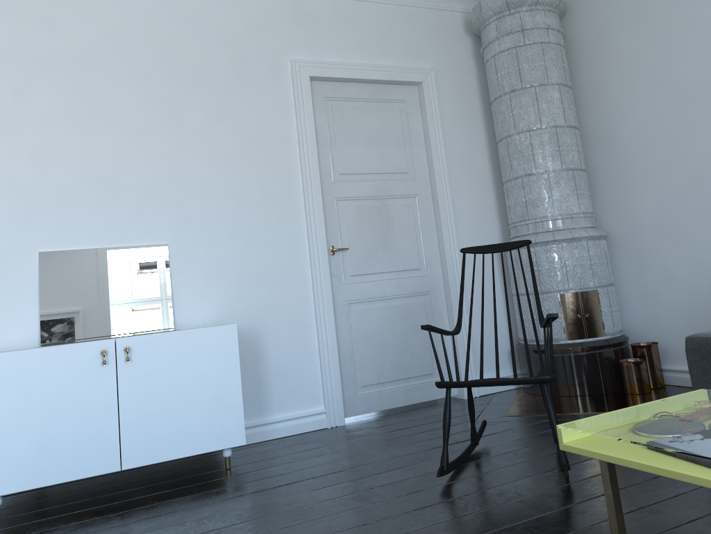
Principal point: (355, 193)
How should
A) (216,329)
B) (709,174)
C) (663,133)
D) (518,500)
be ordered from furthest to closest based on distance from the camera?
1. (663,133)
2. (709,174)
3. (216,329)
4. (518,500)

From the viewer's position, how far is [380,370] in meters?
4.18

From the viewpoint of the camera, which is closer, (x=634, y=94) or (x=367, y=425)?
(x=367, y=425)

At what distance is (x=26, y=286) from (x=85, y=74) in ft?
4.25

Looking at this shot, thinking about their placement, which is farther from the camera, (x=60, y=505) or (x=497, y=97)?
(x=497, y=97)

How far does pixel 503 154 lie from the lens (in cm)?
454

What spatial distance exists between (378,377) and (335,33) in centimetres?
246

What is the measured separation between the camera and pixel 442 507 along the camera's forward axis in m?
2.28

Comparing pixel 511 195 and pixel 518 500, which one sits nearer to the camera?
pixel 518 500

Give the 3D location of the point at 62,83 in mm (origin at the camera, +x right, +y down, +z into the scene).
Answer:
(-1744, -660, 3644)

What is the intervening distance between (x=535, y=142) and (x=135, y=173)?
2.70 metres

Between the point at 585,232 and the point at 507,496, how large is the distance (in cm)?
229

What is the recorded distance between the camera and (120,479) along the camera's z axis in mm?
3198

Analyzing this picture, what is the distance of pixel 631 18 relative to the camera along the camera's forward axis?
13.8 feet

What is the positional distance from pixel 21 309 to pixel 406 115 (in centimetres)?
286

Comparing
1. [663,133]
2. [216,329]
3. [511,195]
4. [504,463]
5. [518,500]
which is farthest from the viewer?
[511,195]

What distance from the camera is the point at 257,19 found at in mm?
4247

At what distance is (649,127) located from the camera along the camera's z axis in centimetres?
411

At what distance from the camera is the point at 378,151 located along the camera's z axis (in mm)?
4502

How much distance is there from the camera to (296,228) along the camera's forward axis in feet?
13.4

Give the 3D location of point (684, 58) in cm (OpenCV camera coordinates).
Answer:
(208, -85, 386)

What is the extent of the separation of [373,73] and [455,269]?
1565 mm

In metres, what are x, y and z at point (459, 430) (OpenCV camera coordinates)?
(0.58, 1.32, 3.42)
